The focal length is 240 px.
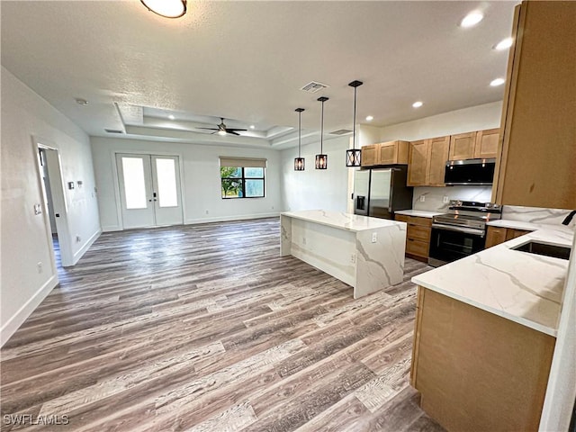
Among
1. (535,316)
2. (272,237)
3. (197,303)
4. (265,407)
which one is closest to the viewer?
(535,316)

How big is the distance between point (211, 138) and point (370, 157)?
15.2 feet

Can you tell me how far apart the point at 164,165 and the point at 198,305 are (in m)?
5.94

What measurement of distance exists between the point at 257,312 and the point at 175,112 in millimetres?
5024

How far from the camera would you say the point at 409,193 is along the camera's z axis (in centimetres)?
493

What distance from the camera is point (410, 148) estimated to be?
4664 millimetres

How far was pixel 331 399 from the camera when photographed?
5.46ft

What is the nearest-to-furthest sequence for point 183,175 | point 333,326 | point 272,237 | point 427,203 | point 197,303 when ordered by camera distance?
point 333,326 < point 197,303 < point 427,203 < point 272,237 < point 183,175

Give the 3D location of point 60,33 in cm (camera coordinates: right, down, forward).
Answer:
(-190, -152, 199)

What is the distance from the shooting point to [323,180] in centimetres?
738

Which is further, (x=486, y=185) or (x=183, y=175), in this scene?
(x=183, y=175)

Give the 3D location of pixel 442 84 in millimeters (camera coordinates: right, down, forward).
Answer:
(2015, -1721, 3117)

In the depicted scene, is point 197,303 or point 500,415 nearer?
point 500,415

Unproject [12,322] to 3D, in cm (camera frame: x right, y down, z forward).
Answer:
(-273, 106, 237)

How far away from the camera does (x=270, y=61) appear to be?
2.50 metres

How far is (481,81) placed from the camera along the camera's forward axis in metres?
3.04

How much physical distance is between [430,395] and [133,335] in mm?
2574

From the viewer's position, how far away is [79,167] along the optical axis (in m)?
5.23

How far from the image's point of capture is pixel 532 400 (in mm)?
1114

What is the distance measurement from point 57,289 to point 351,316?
3.97 metres

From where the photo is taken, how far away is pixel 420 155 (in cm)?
450

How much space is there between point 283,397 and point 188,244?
4.58 meters

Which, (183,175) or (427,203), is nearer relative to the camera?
(427,203)
